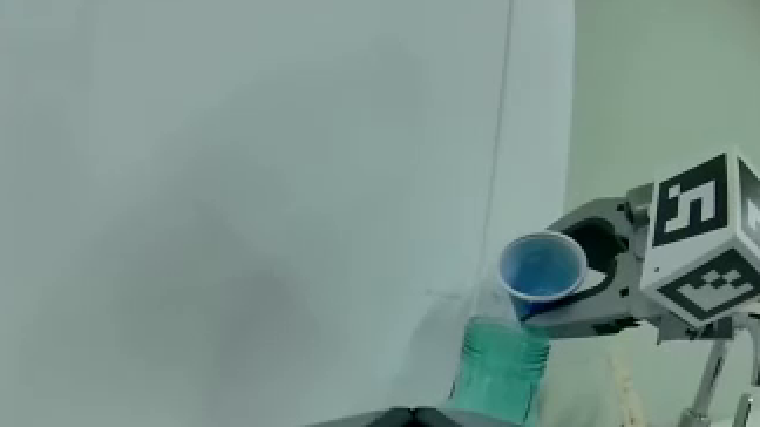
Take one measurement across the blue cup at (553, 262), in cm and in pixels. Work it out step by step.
True size ≈ 7.5 cm
Opposite edges: (503, 287), (581, 249)
Size in pixels = sqrt((581 - 503)^2 + (287 - 249)^2) = 87 px
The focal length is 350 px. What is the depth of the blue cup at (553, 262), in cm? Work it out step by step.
Distance = focal length * true size / size in pixels = 350 * 7.5 / 87 = 30.2 cm
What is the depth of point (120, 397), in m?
0.296
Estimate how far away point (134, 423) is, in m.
0.298
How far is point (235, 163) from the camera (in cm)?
32.9
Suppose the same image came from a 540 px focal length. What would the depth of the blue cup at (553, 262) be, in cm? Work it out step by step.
Distance = focal length * true size / size in pixels = 540 * 7.5 / 87 = 46.6 cm
